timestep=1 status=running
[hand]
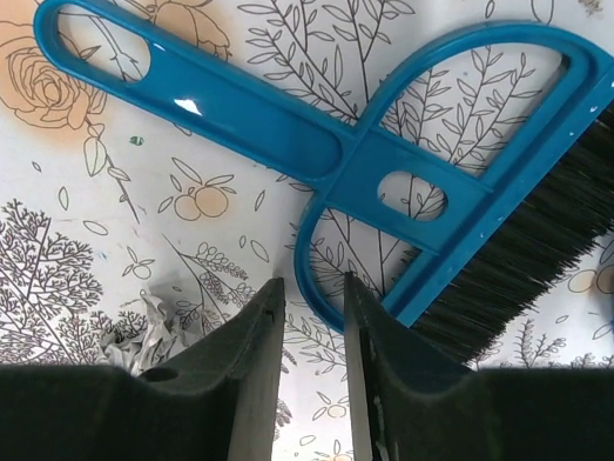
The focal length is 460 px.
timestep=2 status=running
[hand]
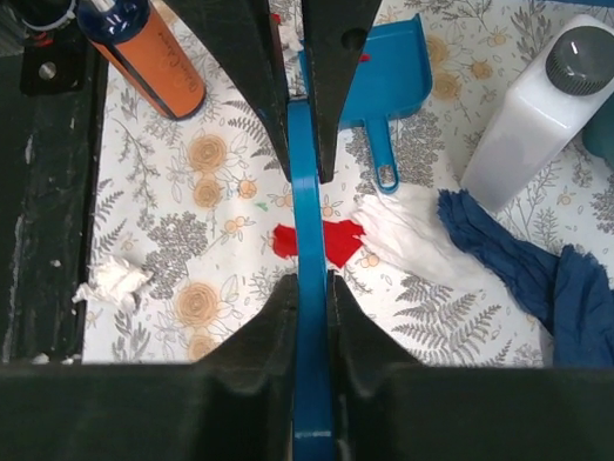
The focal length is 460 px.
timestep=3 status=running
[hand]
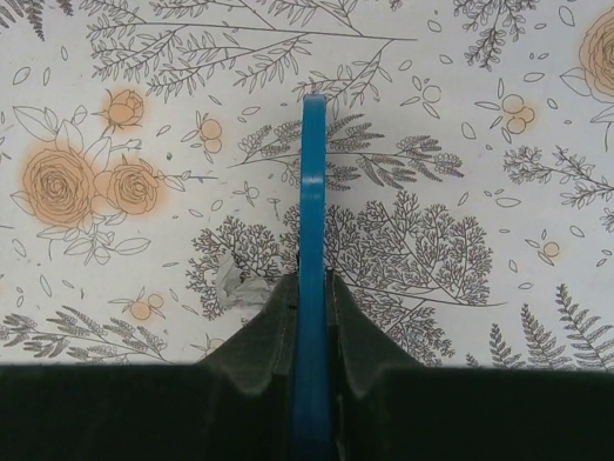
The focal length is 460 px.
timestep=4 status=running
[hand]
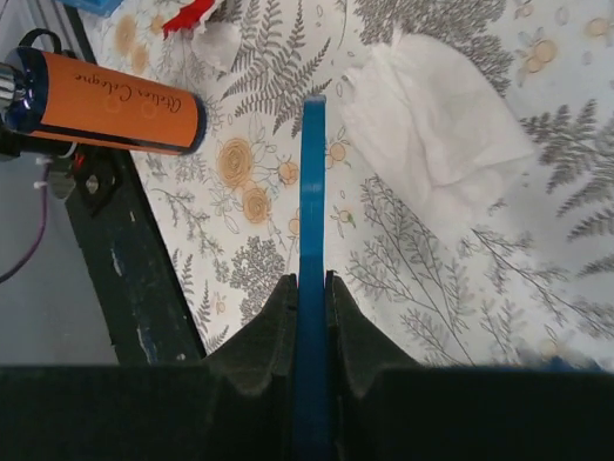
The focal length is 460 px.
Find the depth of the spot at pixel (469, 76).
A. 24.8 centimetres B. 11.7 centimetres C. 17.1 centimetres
A
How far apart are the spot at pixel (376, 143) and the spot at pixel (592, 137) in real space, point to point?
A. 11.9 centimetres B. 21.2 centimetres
A
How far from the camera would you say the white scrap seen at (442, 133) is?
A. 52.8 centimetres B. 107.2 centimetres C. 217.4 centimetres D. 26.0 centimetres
D
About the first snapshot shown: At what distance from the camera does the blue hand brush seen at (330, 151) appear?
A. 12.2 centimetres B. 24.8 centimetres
A
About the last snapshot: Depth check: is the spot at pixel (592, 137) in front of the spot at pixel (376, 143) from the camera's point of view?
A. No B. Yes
B
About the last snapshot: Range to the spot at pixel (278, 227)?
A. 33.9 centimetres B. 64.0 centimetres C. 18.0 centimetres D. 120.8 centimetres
A
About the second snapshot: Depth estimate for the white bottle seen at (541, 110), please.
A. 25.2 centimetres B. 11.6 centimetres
A
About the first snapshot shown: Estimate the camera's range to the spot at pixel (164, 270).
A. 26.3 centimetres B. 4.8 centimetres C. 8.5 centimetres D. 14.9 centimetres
D
